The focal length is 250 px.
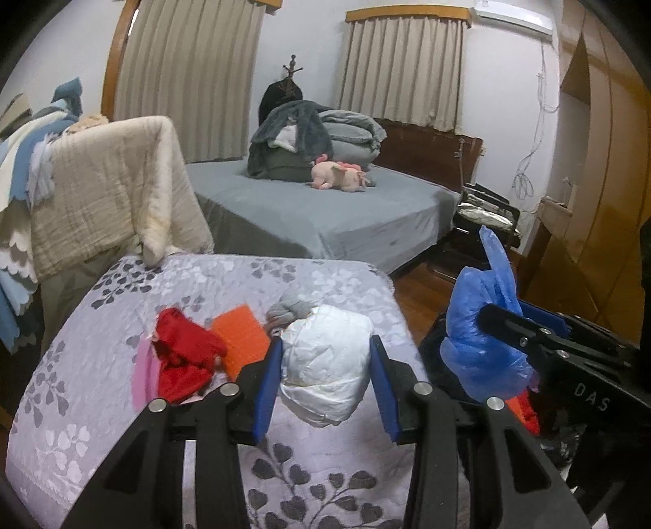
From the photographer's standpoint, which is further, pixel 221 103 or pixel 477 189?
pixel 221 103

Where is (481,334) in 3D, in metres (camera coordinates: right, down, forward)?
(0.095, 0.035, 0.128)

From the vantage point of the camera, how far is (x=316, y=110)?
4.259 feet

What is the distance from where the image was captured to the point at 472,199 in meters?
1.315

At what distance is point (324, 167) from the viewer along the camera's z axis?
122.8cm

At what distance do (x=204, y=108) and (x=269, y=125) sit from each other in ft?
4.285

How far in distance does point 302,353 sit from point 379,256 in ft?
3.269

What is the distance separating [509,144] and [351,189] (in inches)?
69.64

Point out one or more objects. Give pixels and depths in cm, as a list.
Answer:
- grey scrap (291, 309): 30.8 cm
- crumpled white wad (326, 358): 10.5 cm
- pink plush (340, 176): 122.7 cm
- grey bed (326, 212): 88.7 cm
- red cloth (183, 350): 21.3 cm

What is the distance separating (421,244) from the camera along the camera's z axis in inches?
55.99

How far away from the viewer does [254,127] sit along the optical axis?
2420 mm

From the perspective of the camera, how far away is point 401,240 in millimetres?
1198

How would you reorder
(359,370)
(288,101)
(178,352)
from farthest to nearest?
1. (288,101)
2. (178,352)
3. (359,370)

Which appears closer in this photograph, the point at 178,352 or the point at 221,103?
the point at 178,352

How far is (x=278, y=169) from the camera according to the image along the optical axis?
55.98 inches

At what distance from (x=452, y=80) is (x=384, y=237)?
204.2cm

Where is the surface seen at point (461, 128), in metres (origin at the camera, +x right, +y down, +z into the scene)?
(1.297, -1.419, 1.805)

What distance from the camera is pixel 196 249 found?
1.994 ft
